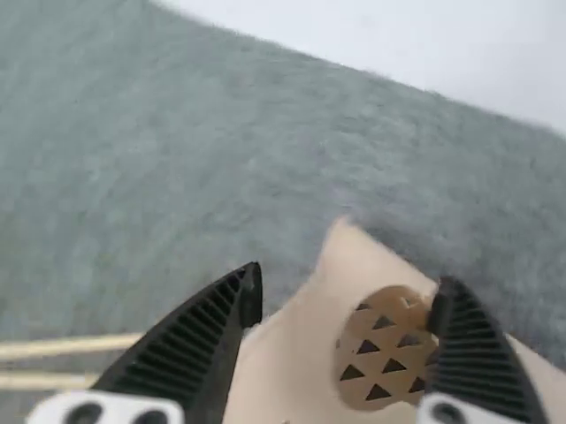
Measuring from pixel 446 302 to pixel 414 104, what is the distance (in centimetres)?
21.2

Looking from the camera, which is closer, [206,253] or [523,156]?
[206,253]

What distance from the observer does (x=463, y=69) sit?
10.98 inches

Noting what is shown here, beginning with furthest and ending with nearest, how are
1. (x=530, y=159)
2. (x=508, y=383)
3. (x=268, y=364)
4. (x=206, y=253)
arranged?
(x=530, y=159)
(x=206, y=253)
(x=268, y=364)
(x=508, y=383)

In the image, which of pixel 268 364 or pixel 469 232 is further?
pixel 469 232

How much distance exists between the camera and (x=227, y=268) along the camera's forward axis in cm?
23.9

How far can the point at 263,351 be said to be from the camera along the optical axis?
21.7cm

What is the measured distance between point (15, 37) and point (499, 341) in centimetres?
37.8

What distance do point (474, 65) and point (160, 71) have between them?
8.82 inches

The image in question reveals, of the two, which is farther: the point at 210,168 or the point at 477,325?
the point at 210,168

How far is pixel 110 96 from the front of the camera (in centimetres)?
28.8

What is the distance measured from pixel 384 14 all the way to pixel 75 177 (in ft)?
0.76

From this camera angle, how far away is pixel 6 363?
0.22 metres

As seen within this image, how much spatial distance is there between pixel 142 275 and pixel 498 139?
0.25m

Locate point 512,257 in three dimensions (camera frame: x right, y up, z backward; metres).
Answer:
(0.135, -0.027, -0.245)

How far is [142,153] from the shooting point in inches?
10.63

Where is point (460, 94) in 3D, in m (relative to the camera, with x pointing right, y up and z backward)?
(0.121, 0.085, -0.288)

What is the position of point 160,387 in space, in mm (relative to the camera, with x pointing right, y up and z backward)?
(-26, -34, -79)

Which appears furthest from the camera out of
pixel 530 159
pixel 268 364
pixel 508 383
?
pixel 530 159

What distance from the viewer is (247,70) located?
0.30m

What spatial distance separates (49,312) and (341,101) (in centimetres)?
23.1

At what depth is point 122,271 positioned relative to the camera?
9.36 inches

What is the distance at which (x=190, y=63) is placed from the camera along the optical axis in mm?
301
